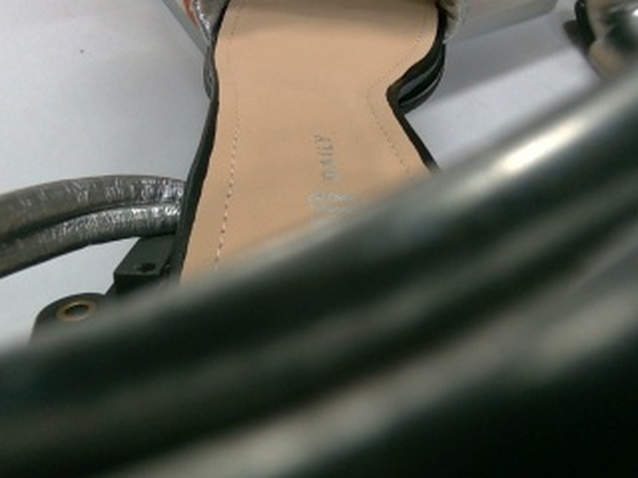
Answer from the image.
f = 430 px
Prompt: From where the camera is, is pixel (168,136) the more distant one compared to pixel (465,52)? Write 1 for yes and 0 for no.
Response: 0

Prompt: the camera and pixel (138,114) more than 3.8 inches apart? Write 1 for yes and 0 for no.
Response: 1

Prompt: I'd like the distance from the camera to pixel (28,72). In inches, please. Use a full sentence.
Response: From where the picture was taken, pixel (28,72) is about 8.0 inches away.

